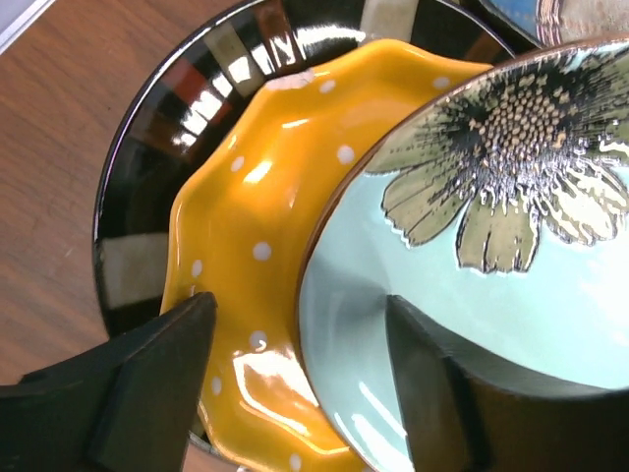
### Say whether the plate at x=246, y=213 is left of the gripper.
Yes

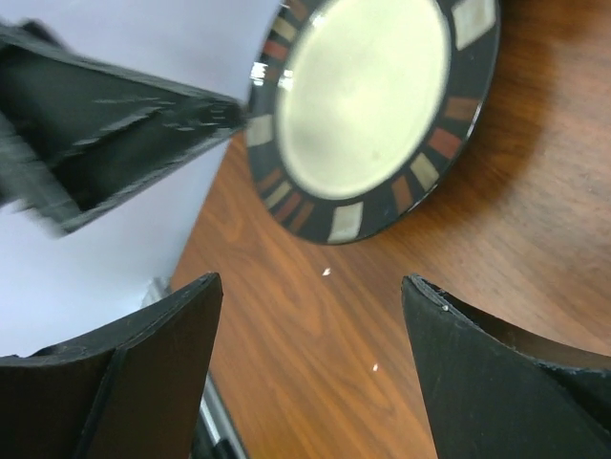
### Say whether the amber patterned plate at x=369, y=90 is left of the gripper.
No

